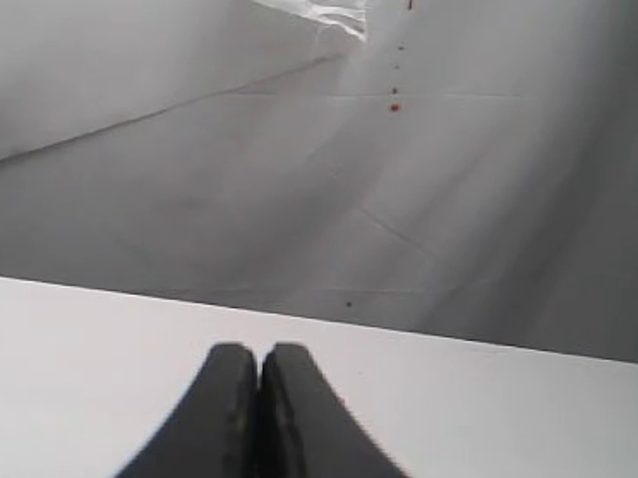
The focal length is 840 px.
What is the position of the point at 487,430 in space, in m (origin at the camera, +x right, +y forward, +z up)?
(0.114, 0.595, -0.130)

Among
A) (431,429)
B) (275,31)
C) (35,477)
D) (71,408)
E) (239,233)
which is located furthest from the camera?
(239,233)

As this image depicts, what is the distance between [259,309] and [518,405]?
44.2 cm

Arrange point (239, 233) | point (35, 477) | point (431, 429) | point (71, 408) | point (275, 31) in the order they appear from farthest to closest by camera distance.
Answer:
point (239, 233)
point (275, 31)
point (431, 429)
point (71, 408)
point (35, 477)

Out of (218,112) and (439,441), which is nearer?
(439,441)

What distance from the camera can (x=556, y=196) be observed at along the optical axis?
97.9 cm

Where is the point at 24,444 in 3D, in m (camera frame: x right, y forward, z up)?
(-0.174, 0.493, -0.122)

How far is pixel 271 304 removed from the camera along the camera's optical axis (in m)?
1.021

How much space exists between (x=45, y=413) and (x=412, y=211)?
55.5 cm

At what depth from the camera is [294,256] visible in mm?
1000

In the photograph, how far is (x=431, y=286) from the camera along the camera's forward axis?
3.342 ft

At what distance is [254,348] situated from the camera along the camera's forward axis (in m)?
0.656

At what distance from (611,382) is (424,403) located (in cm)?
17.4

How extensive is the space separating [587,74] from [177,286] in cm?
51.8

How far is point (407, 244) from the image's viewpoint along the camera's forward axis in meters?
0.999

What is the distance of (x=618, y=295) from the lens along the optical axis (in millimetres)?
1016

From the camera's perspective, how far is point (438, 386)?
25.42 inches

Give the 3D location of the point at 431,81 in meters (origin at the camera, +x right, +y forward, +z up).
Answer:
(0.122, 0.932, 0.172)

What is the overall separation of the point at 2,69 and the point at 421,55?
1.489ft

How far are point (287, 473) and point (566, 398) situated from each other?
0.613 metres

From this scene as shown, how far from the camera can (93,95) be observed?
2.993ft
